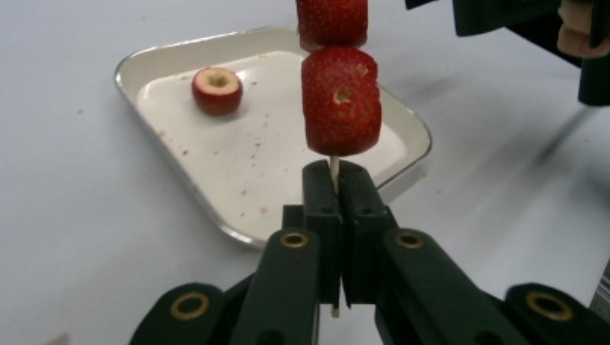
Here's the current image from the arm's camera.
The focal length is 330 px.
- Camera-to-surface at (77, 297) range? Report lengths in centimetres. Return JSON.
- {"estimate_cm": 11.9}
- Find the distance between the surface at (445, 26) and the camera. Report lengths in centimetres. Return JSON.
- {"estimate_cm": 39.3}
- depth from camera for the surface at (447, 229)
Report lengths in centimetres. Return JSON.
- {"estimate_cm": 18.6}
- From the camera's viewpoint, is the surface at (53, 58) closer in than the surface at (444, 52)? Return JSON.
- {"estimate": true}
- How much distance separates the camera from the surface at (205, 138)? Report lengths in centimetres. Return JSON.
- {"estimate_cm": 18.1}
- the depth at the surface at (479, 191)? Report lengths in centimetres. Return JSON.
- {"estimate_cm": 21.4}
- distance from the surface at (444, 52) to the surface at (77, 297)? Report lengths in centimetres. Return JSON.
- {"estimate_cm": 36.4}
